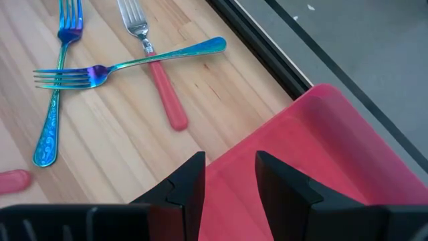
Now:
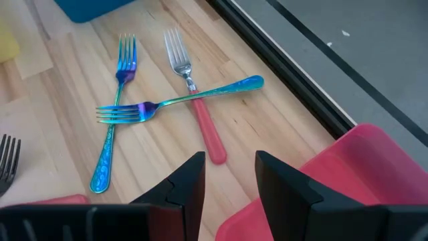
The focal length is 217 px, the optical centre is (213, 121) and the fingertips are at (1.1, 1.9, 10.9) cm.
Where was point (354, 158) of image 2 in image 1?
[311, 120]
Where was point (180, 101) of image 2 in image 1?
[135, 64]
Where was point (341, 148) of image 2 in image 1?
[299, 109]
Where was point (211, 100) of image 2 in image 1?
[170, 64]
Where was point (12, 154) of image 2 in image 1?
out of view
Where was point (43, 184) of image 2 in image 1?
out of view
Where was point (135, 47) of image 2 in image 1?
[79, 1]
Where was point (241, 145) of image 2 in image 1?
[202, 110]
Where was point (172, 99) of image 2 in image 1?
[127, 62]
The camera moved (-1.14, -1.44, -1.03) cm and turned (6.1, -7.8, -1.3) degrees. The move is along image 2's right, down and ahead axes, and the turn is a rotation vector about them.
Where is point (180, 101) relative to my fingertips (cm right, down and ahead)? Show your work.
Same point in image 1: (135, 64)
Lens distortion: small
With the camera's turn undone = (135, 64) rotated by (-6.1, 7.8, 1.3) degrees = (169, 88)
Parallax in y = 88 - 101 = -13 px
Pixels from centre = 88 - 121 = -33 px
Depth = (focal length * move down - pixels from centre * move ahead) / parallax = (217 * (-1.44) - (-33) * (-1.03)) / (-13) = (-312.48 - 33.99) / (-13) = -346.47 / (-13) = 26.7 cm
Right of the camera = (x - centre x) * depth / focal length = (180 - 213) * 26.7 / 217 = -4.1 cm
Down from the camera = (y - centre y) * depth / focal length = (101 - 121) * 26.7 / 217 = -2.5 cm
From the fingertips = (right, down, depth) - fingertips = (-4.1, -2.5, 26.7) - (1.1, 1.9, 10.9) = (-5.2, -4.4, 15.8) cm
Between the fingers? no
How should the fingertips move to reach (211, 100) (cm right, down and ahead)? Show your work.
Same point in image 1: (170, 64)
Lens distortion: small
With the camera's turn undone = (170, 64) rotated by (-6.1, 7.8, 1.3) degrees = (202, 88)
Parallax in y = 88 - 100 = -12 px
Pixels from centre = 88 - 121 = -33 px
Depth = (focal length * move down - pixels from centre * move ahead) / parallax = (217 * (-1.44) - (-33) * (-1.03)) / (-12) = (-312.48 - 33.99) / (-12) = -346.47 / (-12) = 28.9 cm
Right of the camera = (x - centre x) * depth / focal length = (211 - 213) * 28.9 / 217 = -0.3 cm
Down from the camera = (y - centre y) * depth / focal length = (100 - 121) * 28.9 / 217 = -2.8 cm
From the fingertips = (right, down, depth) - fingertips = (-0.3, -2.8, 28.9) - (1.1, 1.9, 10.9) = (-1.4, -4.7, 18.0) cm
Between the fingers? no
